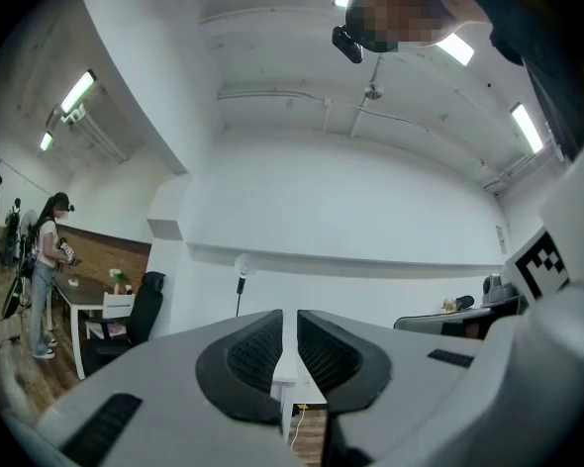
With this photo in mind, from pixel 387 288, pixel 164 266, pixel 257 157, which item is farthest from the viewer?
pixel 257 157

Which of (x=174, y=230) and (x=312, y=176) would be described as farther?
(x=312, y=176)

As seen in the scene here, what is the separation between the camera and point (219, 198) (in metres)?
1.370

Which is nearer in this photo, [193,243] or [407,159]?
[193,243]

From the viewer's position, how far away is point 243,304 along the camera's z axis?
47.58 inches

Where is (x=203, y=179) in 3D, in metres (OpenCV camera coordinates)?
(-0.957, -0.589, 1.432)

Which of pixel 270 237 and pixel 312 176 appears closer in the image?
pixel 270 237

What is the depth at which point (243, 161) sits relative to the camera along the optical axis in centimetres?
153.0

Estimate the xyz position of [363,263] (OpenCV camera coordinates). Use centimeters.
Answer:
(70.1, 29.4, 136.1)

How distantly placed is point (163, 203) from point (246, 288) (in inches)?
44.50

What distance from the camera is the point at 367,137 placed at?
170.1cm

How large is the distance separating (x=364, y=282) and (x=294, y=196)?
106.0 centimetres

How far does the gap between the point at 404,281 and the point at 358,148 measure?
5.413 ft

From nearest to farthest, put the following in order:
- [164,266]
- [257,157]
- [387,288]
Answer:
[164,266] → [387,288] → [257,157]

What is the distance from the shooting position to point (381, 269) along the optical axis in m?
1.341

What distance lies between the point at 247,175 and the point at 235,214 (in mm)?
456

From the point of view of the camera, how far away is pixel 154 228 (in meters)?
1.141

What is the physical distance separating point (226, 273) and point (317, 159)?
4.986ft

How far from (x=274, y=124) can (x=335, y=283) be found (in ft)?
6.659

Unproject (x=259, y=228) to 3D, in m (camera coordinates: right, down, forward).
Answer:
(-0.279, -0.048, 1.278)

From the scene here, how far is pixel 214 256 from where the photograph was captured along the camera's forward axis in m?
1.347

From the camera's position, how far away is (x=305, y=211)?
1.343 metres

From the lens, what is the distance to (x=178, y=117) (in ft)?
3.052
